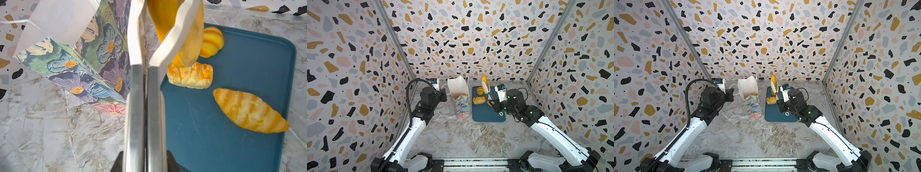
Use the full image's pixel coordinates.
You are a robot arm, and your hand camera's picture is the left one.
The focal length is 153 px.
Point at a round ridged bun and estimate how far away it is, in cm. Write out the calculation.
Location: (212, 41)
Edge pixels: (210, 56), (215, 27)
Apparent span = sqrt((215 - 210)^2 + (56 - 27)^2) = 29 px
True span ≈ 7.4 cm
Depth = focal length * true span / apparent span = 153 * 7.4 / 29 = 39.0 cm
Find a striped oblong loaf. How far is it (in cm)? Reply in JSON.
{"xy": [249, 110], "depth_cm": 29.8}
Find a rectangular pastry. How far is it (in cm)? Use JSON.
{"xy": [190, 75], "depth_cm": 36.6}
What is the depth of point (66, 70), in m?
0.26
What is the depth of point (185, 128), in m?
0.35
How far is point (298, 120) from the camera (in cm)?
31.4
